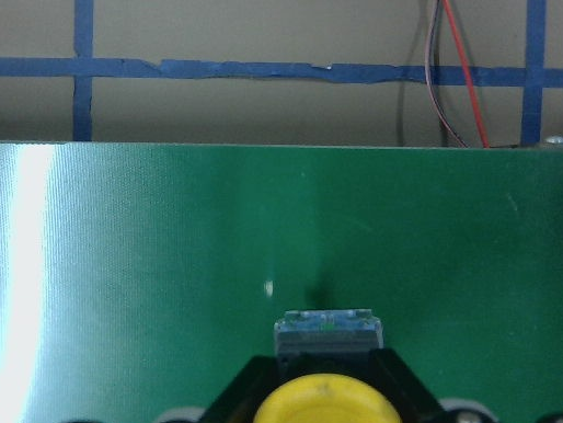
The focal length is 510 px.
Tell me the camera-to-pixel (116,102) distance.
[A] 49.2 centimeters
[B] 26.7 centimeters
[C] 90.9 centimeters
[B] 26.7 centimeters
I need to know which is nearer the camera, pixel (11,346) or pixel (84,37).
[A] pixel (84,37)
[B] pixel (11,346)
[B] pixel (11,346)
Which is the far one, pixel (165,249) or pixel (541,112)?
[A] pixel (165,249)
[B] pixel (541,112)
[B] pixel (541,112)
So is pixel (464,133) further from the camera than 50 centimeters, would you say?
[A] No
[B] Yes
[A] No
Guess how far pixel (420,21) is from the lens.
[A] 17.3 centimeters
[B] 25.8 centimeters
[B] 25.8 centimeters
